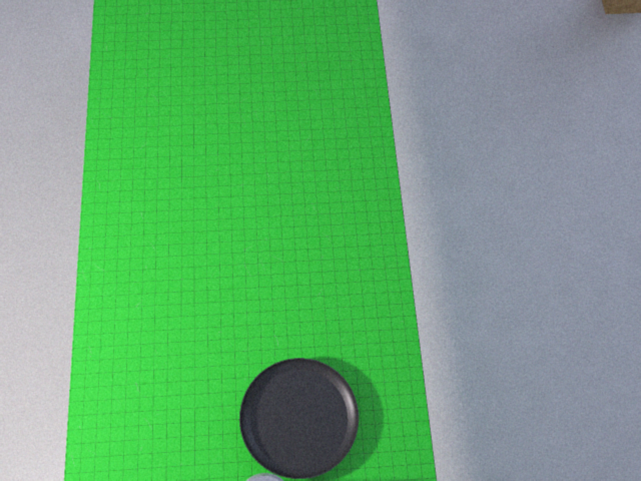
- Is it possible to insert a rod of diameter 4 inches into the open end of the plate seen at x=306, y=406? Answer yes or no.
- Yes
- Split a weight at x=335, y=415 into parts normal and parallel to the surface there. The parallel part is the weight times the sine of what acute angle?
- ~0°
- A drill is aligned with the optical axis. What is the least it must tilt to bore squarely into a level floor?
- ~23°
